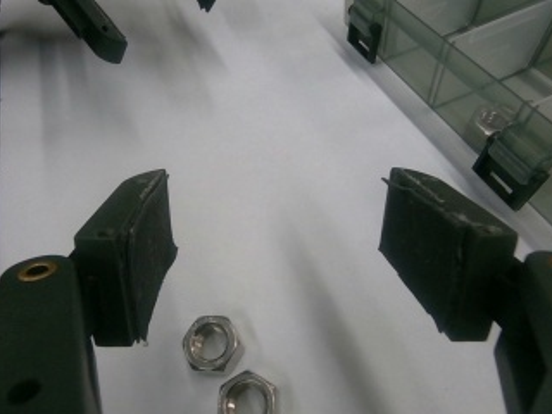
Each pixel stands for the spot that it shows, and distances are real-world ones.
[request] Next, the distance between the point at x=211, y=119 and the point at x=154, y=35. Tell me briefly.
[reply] Roughly 11.3 cm.
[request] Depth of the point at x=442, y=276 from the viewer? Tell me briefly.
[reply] Close to 8.3 cm.
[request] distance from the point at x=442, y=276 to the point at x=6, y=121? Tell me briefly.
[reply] Straight line: 29.1 cm.
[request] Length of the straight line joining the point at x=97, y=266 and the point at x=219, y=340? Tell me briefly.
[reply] About 9.3 cm.
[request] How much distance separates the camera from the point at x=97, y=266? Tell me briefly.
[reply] 7.1 cm from the camera.
